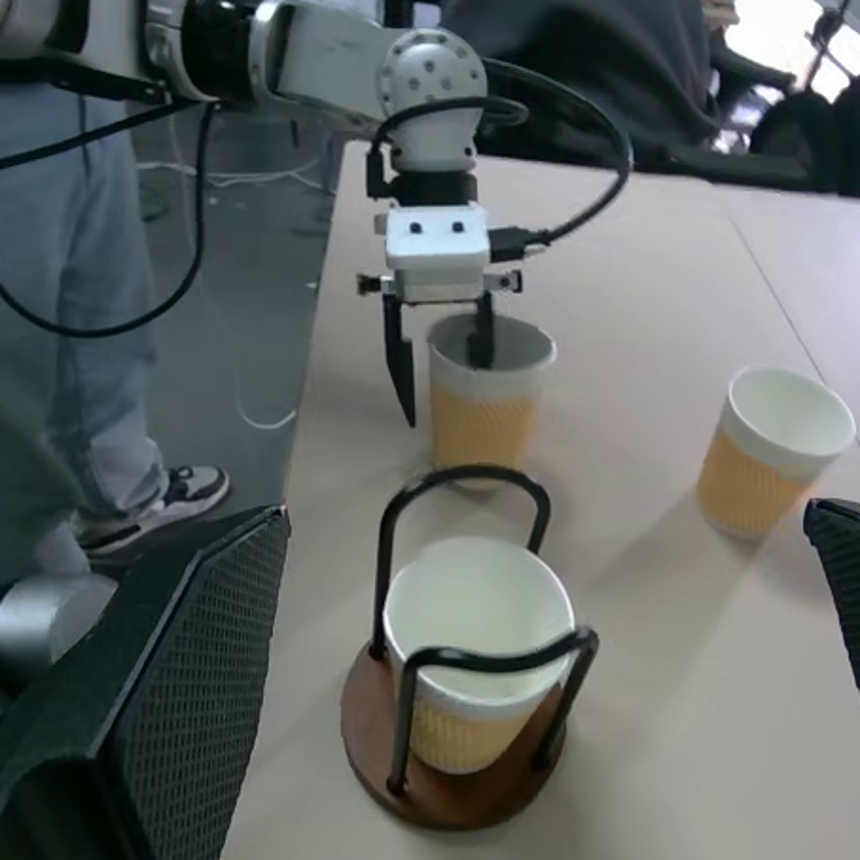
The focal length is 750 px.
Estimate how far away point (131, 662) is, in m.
0.06
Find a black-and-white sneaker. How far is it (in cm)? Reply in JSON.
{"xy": [197, 489], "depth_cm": 127.5}
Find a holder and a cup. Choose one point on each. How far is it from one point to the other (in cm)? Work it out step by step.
Holder: pixel (432, 798), depth: about 31.8 cm
Cup: pixel (787, 425), depth: about 46.0 cm
Difference in the image plane: about 26.7 cm
Depth difference = 46.0 - 31.8 = 14.2 cm
Total distance = sqrt(difference in the image plane^2 + depth difference^2) = sqrt(26.7^2 + 14.2^2) = 30.2 cm
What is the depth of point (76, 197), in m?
0.71
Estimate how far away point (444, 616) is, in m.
0.30
